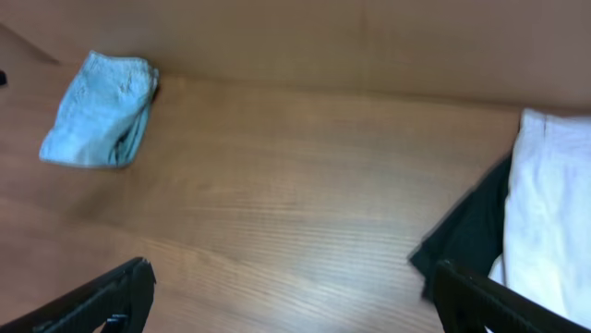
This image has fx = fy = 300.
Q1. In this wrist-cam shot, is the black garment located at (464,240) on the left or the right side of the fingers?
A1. Right, I think.

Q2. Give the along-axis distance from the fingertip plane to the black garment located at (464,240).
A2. About 290 mm, forward only.

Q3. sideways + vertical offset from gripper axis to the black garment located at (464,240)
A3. You'd move 257 mm right and 218 mm down.

